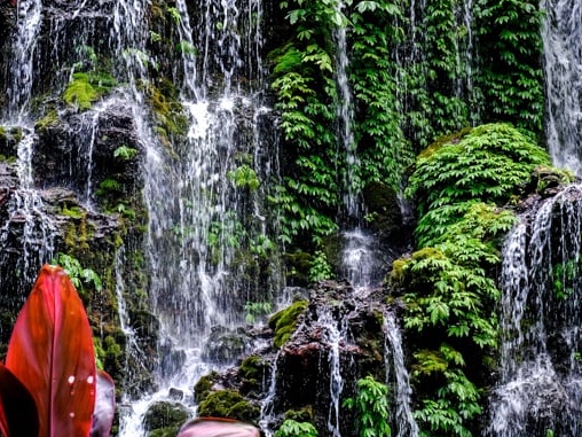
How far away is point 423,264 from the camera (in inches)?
329

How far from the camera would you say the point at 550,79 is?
480 inches

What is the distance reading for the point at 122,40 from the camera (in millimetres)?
10222

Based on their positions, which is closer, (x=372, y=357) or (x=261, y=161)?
(x=372, y=357)

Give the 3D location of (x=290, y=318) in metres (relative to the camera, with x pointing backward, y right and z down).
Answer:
(-7.95, 0.00, 1.04)

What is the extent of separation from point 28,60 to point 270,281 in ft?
14.0

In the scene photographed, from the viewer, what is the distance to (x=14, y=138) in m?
9.08

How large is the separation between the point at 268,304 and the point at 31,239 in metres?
3.13

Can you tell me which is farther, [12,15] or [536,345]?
[12,15]

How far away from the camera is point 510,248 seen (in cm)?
873

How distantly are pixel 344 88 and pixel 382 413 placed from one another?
563 centimetres

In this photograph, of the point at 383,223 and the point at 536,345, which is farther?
the point at 383,223

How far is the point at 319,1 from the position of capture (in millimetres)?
11049

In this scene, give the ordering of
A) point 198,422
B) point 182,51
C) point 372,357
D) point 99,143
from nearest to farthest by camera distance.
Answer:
point 198,422 < point 372,357 < point 99,143 < point 182,51

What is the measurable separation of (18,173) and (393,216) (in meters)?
5.10

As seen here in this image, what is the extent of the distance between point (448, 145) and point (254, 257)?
3.22 m

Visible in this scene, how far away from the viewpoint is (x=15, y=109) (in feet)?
33.1

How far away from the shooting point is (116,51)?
10.2 m

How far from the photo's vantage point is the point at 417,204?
1101 cm

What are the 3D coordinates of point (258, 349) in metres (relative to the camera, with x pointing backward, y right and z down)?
(-8.03, -0.34, 1.37)

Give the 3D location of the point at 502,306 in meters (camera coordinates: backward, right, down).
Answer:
(-8.43, 2.38, 1.00)

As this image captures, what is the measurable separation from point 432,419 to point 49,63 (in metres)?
6.63

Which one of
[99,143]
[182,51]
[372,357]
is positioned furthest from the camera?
[182,51]
